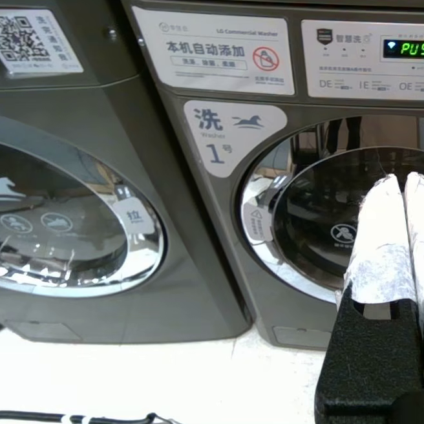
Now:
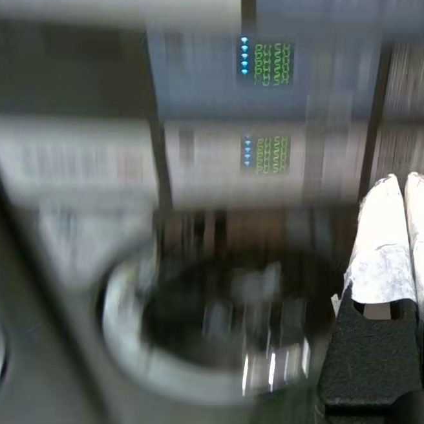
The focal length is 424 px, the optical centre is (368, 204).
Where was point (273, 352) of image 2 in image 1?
hidden
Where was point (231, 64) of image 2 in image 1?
out of view
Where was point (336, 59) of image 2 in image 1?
out of view
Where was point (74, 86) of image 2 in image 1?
out of view
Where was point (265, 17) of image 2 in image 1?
out of view
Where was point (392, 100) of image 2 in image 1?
out of view
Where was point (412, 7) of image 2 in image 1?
out of view
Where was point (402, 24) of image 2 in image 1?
out of view
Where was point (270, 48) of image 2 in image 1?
out of view
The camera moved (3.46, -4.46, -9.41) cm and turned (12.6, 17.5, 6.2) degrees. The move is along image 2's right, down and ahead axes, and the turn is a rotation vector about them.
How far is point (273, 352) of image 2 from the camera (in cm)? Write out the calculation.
In image 1: hidden, so can't triangulate
Estimated depth ~ 86.6 cm
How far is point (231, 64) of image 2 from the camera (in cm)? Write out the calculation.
In image 1: out of view, so can't triangulate
Estimated depth ~ 50.5 cm
